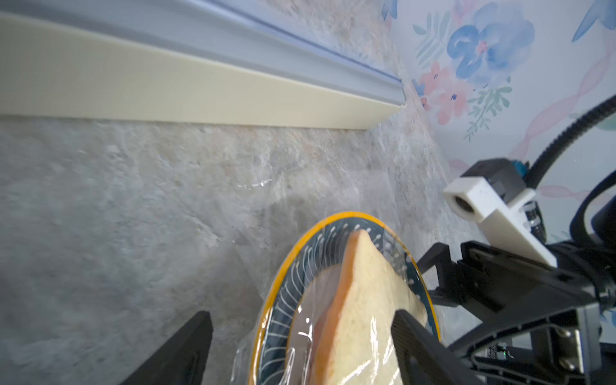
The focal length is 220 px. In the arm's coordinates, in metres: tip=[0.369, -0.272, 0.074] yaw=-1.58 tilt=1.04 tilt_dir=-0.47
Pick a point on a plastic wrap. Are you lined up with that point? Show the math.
Plastic wrap: pixel (274, 356)
Where the gripper would land if it went straight down: (272, 314)
Offset right in the image ≈ 0.006 m
Offset up in the image ≈ -0.019 m
Image right, in the arm's axes = (cos(yaw), sin(yaw)) = (cos(-1.58), sin(-1.58)) = (-0.009, -1.000)
Image up, in the arm's axes = (-sin(yaw), cos(yaw)) = (1.000, -0.009)
Move = offset right × image right + offset up × image up = 0.006 × (-0.009, -1.000) + (-0.019) × (1.000, -0.009) = (-0.019, -0.006) m
New position = tip + move = (0.369, -0.272) + (-0.019, -0.006) = (0.350, -0.278) m
Length of the move = √((-0.019)² + (-0.006)²) = 0.01992 m
Lined up (within 0.02 m)? 0.01992 < 0.02, so yes
